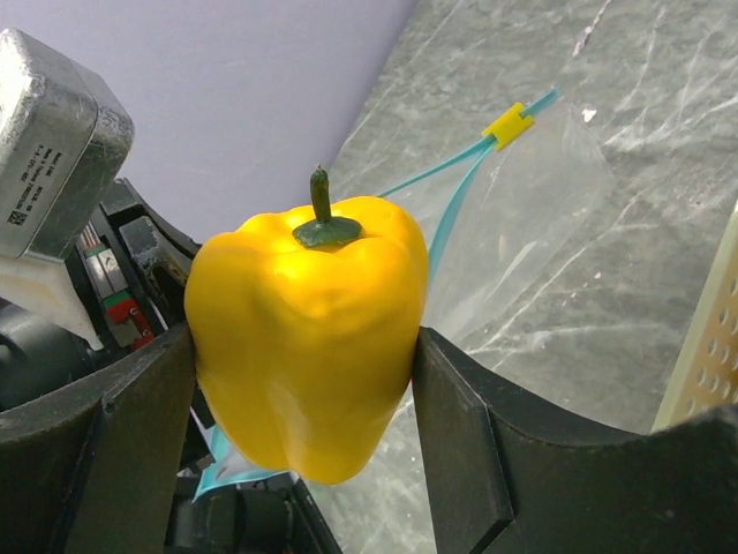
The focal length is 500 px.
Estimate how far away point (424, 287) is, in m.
0.15
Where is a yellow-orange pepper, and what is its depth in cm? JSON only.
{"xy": [306, 285], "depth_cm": 12.3}
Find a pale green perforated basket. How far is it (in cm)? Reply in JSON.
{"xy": [723, 337], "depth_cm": 23.3}
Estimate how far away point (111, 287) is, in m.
0.14
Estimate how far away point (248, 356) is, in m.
0.13
